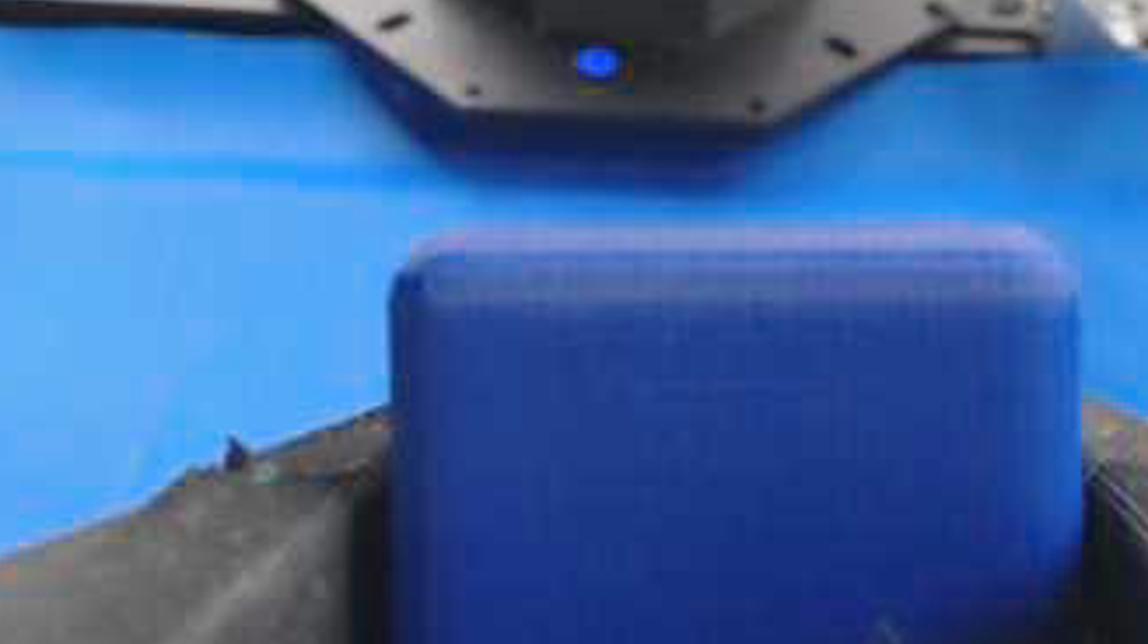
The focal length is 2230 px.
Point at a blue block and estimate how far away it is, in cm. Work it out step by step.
Location: (740, 481)
Opposite edges: (397, 567), (1076, 567)
Apparent size = 1076 - 397 = 679 px
True size ≈ 4.2 cm
Distance from the camera = focal length * true size / apparent size = 2230 * 4.2 / 679 = 13.8 cm
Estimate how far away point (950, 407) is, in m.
0.135
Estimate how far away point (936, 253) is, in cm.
13.5
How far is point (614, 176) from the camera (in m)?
0.616
